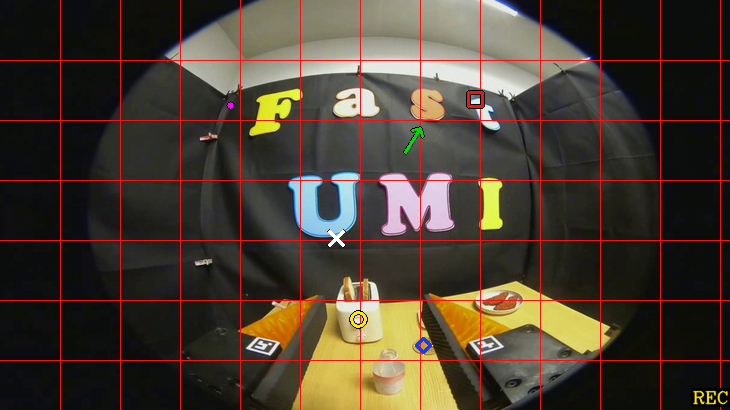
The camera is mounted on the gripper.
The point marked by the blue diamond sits 15.7 inches from the camera.
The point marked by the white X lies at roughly 31.6 inches from the camera.
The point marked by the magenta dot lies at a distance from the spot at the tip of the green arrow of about 43.9 inches.
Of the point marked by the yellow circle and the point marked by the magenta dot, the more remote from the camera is the point marked by the magenta dot.
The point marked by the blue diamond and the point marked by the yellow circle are 8.3 inches apart.
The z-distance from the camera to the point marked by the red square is 37.6 inches.
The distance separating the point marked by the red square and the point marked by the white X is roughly 49.1 inches.
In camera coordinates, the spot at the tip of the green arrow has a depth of 35.1 inches.
